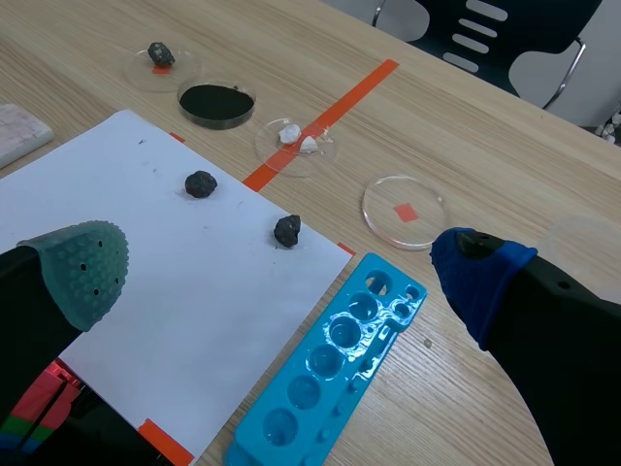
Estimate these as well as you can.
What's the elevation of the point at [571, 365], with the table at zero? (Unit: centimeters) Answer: 23.4
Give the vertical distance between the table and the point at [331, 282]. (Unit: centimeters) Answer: 0.0
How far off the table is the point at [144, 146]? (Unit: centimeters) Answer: 0.0
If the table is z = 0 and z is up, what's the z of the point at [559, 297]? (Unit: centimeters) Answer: 23.9
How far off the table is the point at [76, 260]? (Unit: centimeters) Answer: 21.2
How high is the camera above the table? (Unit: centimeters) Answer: 30.0
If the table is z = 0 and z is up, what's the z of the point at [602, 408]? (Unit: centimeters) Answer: 23.5
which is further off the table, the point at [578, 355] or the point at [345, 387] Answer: point at [578, 355]
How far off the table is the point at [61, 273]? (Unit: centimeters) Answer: 21.4
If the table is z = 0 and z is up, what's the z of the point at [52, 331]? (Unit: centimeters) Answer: 20.6
